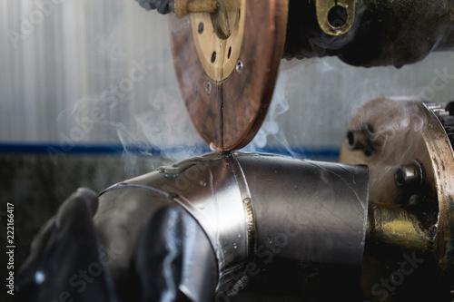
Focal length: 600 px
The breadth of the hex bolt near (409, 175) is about 0.023 meters.
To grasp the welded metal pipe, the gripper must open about 0.113 meters.
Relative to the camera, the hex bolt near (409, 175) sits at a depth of 0.560 meters.
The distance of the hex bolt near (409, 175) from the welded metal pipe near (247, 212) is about 0.164 meters.
